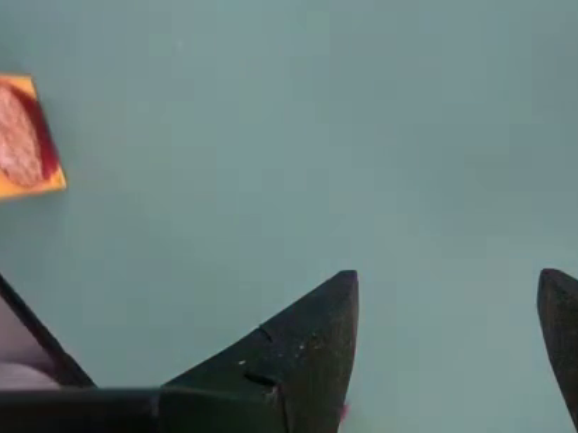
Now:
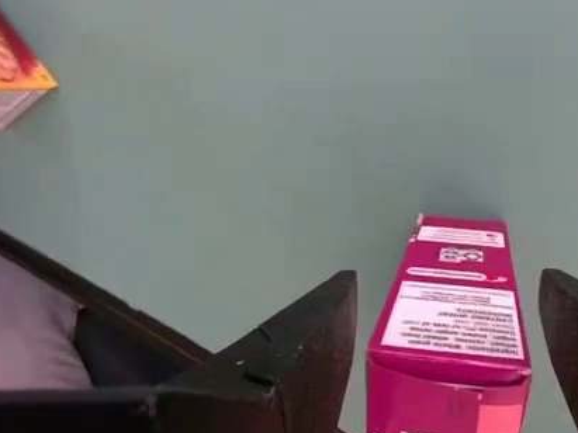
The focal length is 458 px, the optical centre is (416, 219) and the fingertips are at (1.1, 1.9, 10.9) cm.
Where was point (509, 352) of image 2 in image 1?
out of view
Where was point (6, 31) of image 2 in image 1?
[44, 143]
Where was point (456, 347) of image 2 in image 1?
out of view
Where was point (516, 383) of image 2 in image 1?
out of view
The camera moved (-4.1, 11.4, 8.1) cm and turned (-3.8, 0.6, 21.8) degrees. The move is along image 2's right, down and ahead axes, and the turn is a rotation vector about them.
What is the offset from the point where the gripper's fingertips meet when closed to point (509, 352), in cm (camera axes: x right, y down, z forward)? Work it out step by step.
In image 1: out of view, so can't triangulate
Depth ≈ 11.9 cm
Right of the camera = (x − centre x) × depth ÷ focal length = (509 − 416) × 11.9 ÷ 458 = 2.4 cm
Down from the camera = (y − centre y) × depth ÷ focal length = (352 − 219) × 11.9 ÷ 458 = 3.5 cm
From the fingertips = (right, down, depth) − fingertips = (2.4, 3.5, 11.9) − (1.1, 1.9, 10.9) = (1.3, 1.6, 1.0) cm
Between the fingers? no
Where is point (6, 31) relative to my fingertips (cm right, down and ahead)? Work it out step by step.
In image 1: (44, 143)
Lens distortion: small
With the camera's turn undone = (44, 143) rotated by (3.8, -0.6, -21.8) degrees = (28, 258)
Shift in y = 258 − 31 = 227 px
Pixels from centre = 258 − 219 = 39 px
Depth = (focal length × move down − pixels from centre × move ahead) ÷ shift = (458 × 11.4 − 39 × 8.1) ÷ 227 = (5221.2 − 315.9) ÷ 227 = 4905.3 ÷ 227 = 21.6 cm
Right of the camera ≈ -19.6 cm
Down from the camera ≈ -9.0 cm
From the fingertips = (right, down, depth) − fingertips = (-19.6, -9.0, 21.6) − (1.1, 1.9, 10.9) = (-20.7, -10.9, 10.7) cm
Between the fingers? no
